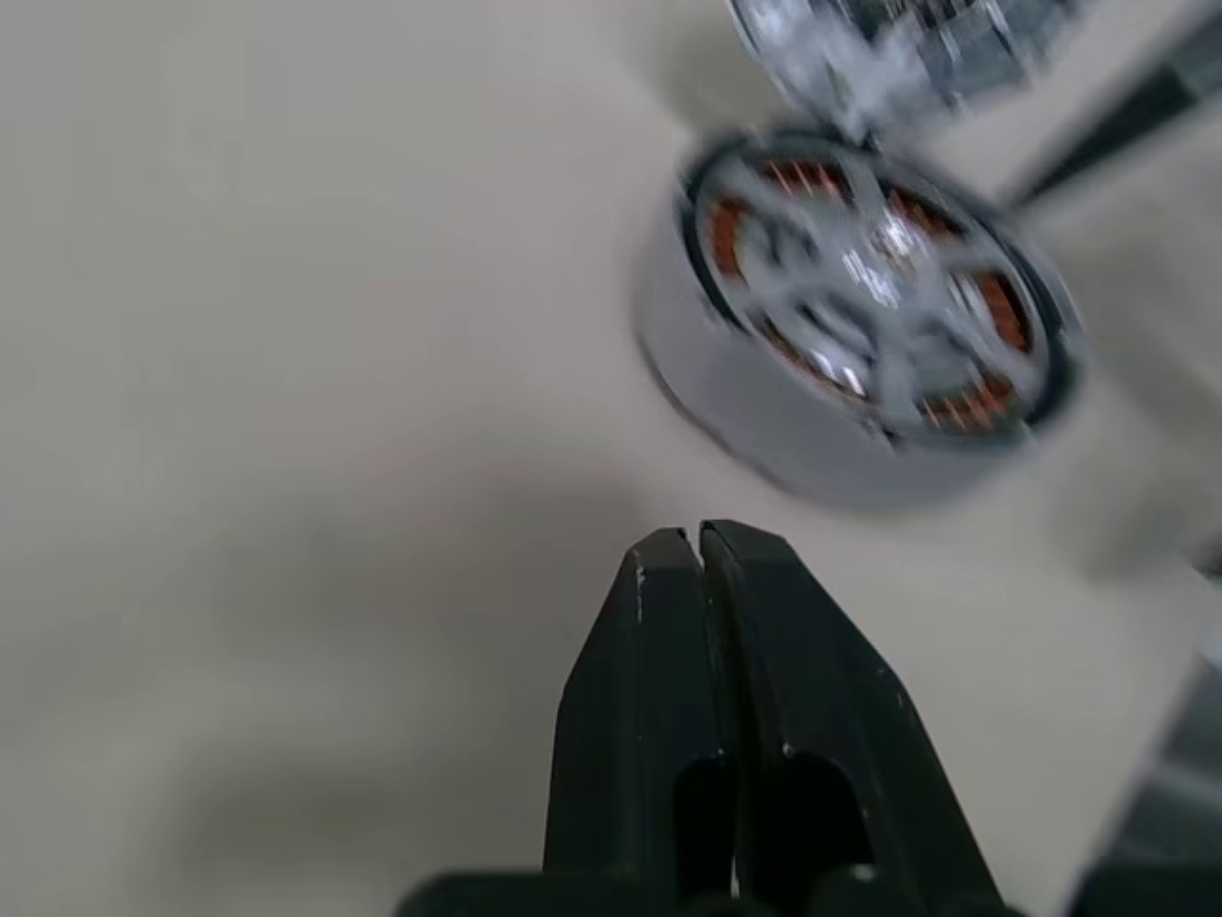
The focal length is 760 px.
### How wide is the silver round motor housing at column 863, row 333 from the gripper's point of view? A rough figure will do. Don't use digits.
eight centimetres

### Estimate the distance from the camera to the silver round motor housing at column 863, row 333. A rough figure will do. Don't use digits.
fifteen centimetres

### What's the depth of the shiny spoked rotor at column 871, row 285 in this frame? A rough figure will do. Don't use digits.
fifteen centimetres

